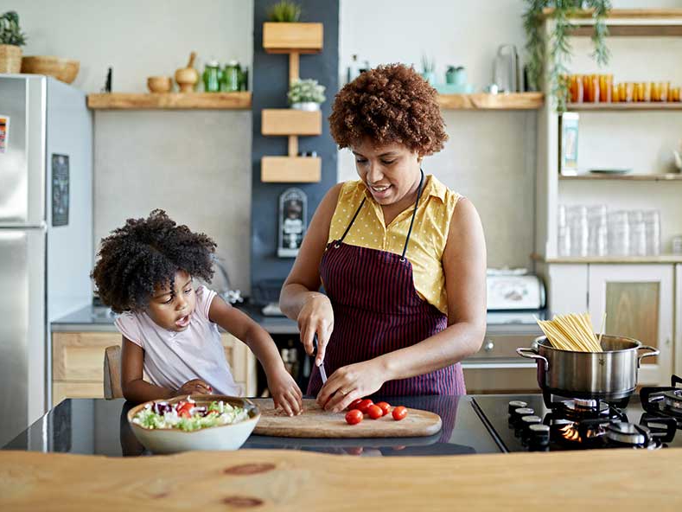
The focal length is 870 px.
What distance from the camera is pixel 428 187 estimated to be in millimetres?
2311

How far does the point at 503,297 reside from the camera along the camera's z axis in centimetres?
438

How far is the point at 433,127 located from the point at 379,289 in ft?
1.44

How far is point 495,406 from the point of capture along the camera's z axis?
207 cm

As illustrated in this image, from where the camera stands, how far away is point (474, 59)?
4.68m

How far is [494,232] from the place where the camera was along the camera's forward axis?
479 cm

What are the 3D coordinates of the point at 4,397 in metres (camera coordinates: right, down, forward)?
(-1.56, 0.66, 4.00)

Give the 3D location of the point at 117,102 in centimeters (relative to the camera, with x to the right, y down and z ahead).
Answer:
(-117, -80, 450)

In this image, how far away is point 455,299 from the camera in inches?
86.6

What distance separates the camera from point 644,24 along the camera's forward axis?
432cm

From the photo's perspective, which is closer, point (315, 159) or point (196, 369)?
point (196, 369)

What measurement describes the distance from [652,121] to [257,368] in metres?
2.47

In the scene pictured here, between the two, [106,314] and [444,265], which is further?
[106,314]

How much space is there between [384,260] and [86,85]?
295cm

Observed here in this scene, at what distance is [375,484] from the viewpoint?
1.33m

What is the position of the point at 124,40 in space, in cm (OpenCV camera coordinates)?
(-116, -116, 465)

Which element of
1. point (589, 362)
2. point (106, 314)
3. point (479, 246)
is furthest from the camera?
point (106, 314)

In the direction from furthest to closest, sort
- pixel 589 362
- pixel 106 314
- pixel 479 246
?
pixel 106 314, pixel 479 246, pixel 589 362

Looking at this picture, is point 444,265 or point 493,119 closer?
point 444,265

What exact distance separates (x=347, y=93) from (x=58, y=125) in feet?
7.78

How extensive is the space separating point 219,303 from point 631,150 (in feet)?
9.99

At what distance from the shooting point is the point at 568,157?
4.41m

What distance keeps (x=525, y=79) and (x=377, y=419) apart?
3.10 metres
